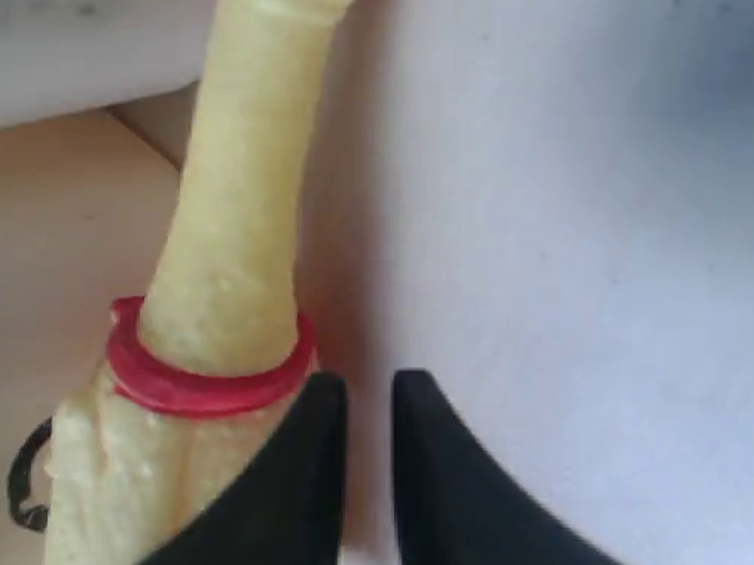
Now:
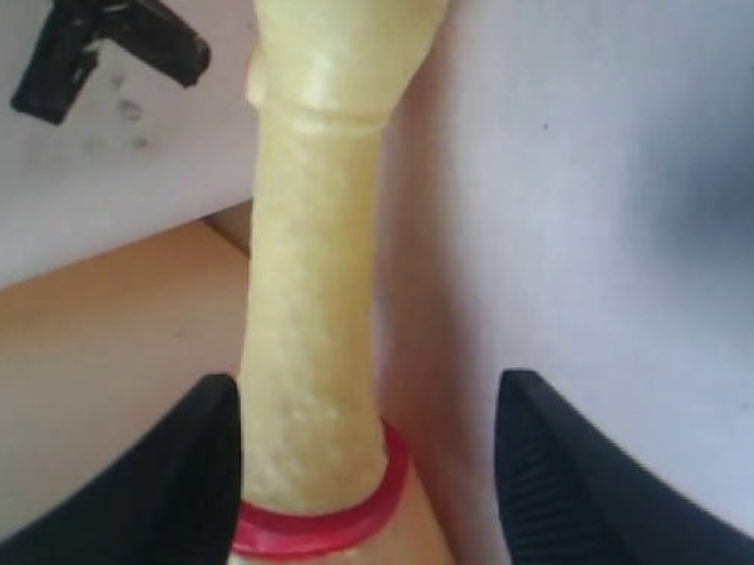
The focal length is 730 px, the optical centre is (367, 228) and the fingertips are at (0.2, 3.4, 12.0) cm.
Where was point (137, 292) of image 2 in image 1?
[51, 173]
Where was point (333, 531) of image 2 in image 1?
[245, 393]
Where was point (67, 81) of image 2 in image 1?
out of view
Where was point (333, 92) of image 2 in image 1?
out of view
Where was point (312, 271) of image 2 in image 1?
[256, 151]
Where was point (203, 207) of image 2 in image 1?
[137, 88]
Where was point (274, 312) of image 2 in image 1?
[212, 186]
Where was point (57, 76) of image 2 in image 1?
out of view
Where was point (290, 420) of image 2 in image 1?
[217, 290]
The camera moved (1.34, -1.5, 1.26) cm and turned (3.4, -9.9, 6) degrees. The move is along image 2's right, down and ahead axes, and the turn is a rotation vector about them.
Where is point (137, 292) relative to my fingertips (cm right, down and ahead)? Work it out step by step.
In image 1: (51, 173)
Lens distortion: small
Without the rotation = (51, 173) rotated by (-3.4, 9.9, -6) degrees = (190, 243)
Disparity in x = 190 - 137 = 53 px
Pixels from centre = 190 - 367 = -177 px
Depth = (focal length * move right - pixels from centre * move ahead) / disparity = (730 * 1.34 - (-177) * 1.26) / 53 = (978.2 - (-223.02)) / 53 = 1201.22 / 53 = 22.7 cm
Right of the camera = (x - centre x) * depth / focal length = (137 - 367) * 22.7 / 730 = -7.2 cm
Down from the camera = (y - centre y) * depth / focal length = (292 - 228) * 22.7 / 730 = 2.0 cm
Offset = (right, down, depth) - fingertips = (-7.2, 2.0, 22.7) - (0.2, 3.4, 12.0) = (-7.4, -1.4, 10.7) cm
Between the fingers? no
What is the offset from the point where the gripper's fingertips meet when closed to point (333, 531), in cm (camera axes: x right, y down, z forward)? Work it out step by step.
In image 1: (245, 393)
Lens distortion: small
Without the rotation = (245, 393) rotated by (-3.4, 9.9, -6) degrees = (391, 442)
Disparity in y = 442 - 531 = -89 px
Pixels from centre = 442 - 228 = 214 px
Depth = (focal length * move down - pixels from centre * move ahead) / disparity = (730 * (-1.5) - 214 * 1.26) / (-89) = (-1095 - 269.64) / (-89) = -1364.64 / (-89) = 15.3 cm
Right of the camera = (x - centre x) * depth / focal length = (333 - 367) * 15.3 / 730 = -0.7 cm
Down from the camera = (y - centre y) * depth / focal length = (531 - 228) * 15.3 / 730 = 6.4 cm
Offset = (right, down, depth) - fingertips = (-0.7, 6.4, 15.3) - (0.2, 3.4, 12.0) = (-0.9, 3.0, 3.3) cm
Between the fingers? no
